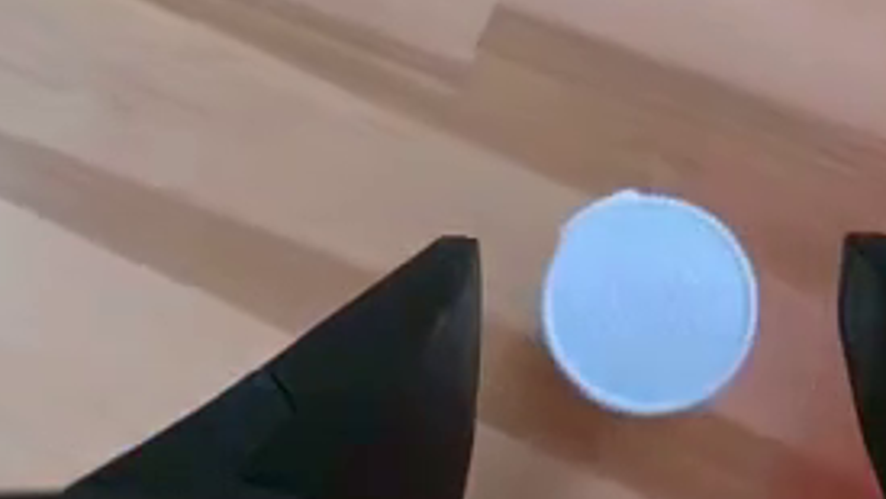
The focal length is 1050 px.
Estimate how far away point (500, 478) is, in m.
0.180
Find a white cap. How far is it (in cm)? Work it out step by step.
Location: (652, 275)
Edges: (649, 194), (649, 413)
Apparent size = 413 − 194 = 219 px
Physical size ≈ 2.6 cm
Depth = focal length × physical size / apparent size = 1050 × 2.6 / 219 = 12.5 cm
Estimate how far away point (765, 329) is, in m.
0.185
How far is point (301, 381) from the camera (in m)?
0.072
